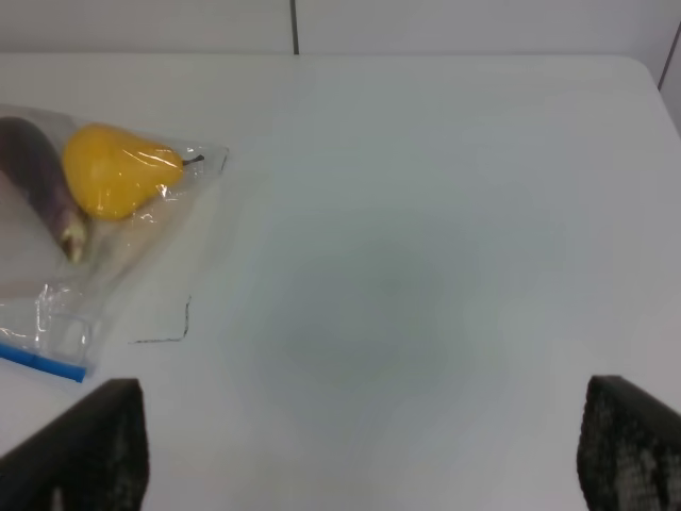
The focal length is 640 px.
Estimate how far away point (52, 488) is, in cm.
9.5
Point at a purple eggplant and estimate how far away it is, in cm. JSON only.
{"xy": [29, 159], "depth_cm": 54.3}
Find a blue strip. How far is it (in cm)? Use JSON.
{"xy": [38, 362], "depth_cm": 45.2}
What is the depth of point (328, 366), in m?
0.44
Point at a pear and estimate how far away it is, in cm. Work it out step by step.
Position in the image: (117, 169)
Edges: (103, 218), (134, 135)
Size in the image = sqrt((134 - 103)**2 + (218 - 135)**2) = 89 px
Physical size ~ 7.3 cm
Distance from the camera = focal length * physical size / size in the image = 640 * 7.3 / 89 = 52.5 cm
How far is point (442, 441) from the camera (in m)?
0.40
